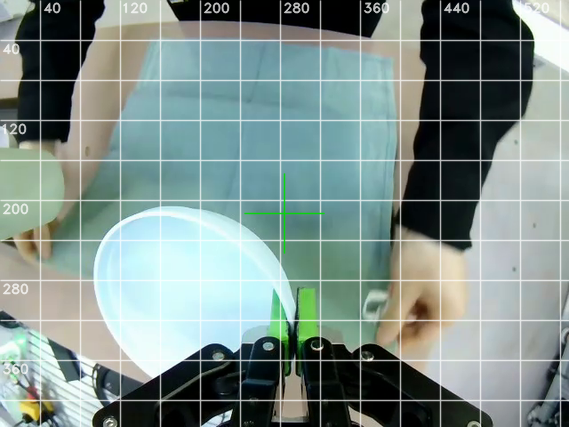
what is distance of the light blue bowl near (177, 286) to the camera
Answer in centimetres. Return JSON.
{"result_cm": 15.9}

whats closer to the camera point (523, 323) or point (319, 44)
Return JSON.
{"result": "point (319, 44)"}

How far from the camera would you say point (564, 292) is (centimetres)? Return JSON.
{"result_cm": 122.6}

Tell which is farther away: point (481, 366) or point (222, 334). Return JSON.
{"result": "point (481, 366)"}

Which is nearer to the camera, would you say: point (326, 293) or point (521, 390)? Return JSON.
{"result": "point (326, 293)"}

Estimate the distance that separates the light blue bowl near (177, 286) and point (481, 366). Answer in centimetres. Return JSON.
{"result_cm": 163.9}

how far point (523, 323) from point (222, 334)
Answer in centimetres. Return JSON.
{"result_cm": 167.8}

